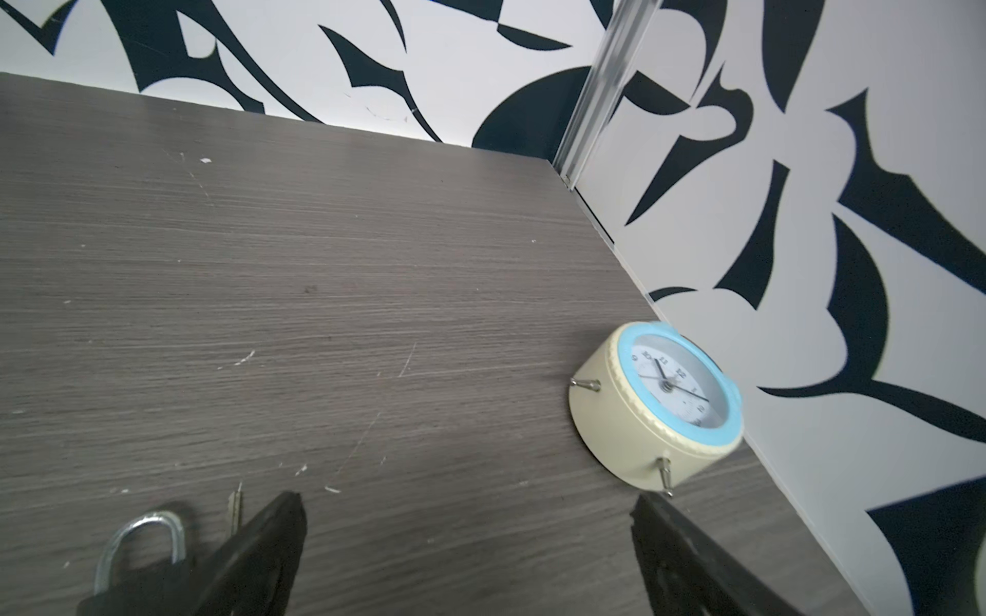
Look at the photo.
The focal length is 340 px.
Along the gripper's forward direction, how far do the fingertips have left to the blue-rimmed alarm clock? 7.8 cm forward.
Should the TCP slide left or right to align with the blue-rimmed alarm clock? The blue-rimmed alarm clock? right.
